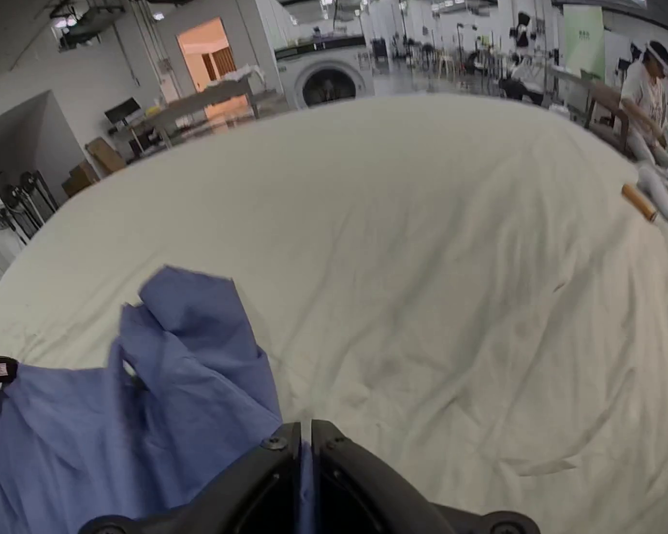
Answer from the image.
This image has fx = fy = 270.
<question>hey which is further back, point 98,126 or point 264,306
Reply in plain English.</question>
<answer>Of the pair point 98,126 and point 264,306, the one farther out is point 98,126.</answer>
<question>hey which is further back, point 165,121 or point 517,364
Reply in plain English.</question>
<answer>Of the pair point 165,121 and point 517,364, the one farther out is point 165,121.</answer>
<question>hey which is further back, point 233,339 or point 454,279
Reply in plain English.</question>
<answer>Of the pair point 233,339 and point 454,279, the one farther out is point 454,279.</answer>
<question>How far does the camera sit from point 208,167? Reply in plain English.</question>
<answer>Point 208,167 has a depth from the camera of 19.0 inches.</answer>
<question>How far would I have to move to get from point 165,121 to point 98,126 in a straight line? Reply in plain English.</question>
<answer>Point 165,121 and point 98,126 are 171.7 inches apart.</answer>
